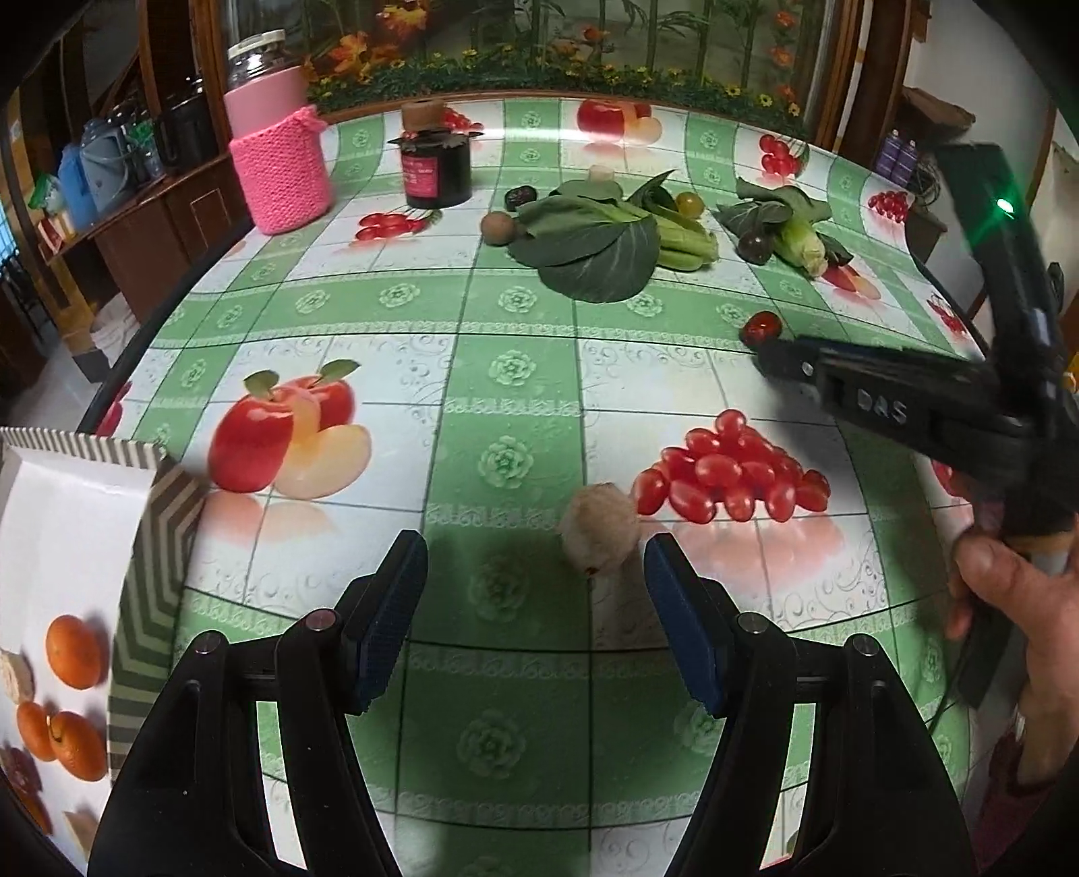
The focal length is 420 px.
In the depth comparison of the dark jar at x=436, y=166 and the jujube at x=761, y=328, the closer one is the jujube.
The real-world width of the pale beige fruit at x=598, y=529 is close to twenty-five millimetres.
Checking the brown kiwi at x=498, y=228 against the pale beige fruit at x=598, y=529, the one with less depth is the pale beige fruit.
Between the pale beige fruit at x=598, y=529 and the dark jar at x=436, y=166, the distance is two hundred eighty-seven millimetres.
